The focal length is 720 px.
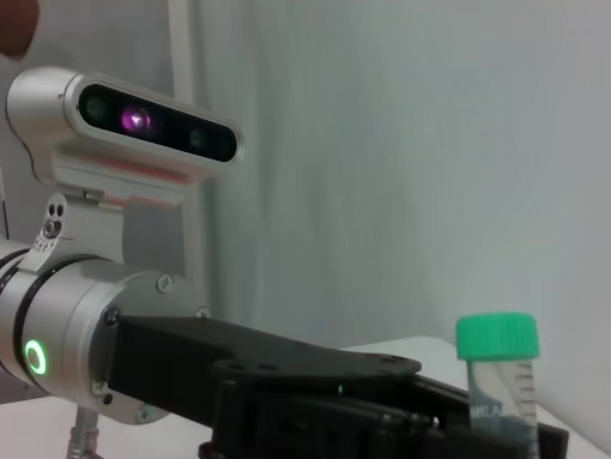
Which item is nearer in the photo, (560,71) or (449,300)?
(560,71)

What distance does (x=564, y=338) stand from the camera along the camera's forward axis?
22.03 inches

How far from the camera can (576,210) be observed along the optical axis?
537mm

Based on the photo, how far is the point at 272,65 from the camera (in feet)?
3.529

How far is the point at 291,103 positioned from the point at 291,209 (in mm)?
151

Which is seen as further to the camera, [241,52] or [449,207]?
[241,52]

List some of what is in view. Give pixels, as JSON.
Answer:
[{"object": "tube", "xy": [503, 399]}]

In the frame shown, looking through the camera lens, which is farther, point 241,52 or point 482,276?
point 241,52

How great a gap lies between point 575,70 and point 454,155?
0.165m

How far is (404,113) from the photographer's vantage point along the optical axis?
750 mm

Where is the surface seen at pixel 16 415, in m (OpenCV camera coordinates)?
(-0.213, 0.137, 0.549)

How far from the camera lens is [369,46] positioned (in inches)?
31.73

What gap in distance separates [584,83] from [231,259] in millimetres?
911

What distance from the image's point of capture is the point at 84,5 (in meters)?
1.426

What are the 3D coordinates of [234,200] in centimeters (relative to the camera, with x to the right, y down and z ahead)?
(-12.7, -5.2, 130.2)

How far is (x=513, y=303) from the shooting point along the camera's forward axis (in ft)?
2.013

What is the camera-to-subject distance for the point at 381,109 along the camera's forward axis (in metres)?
0.792

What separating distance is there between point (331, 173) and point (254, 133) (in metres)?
0.285
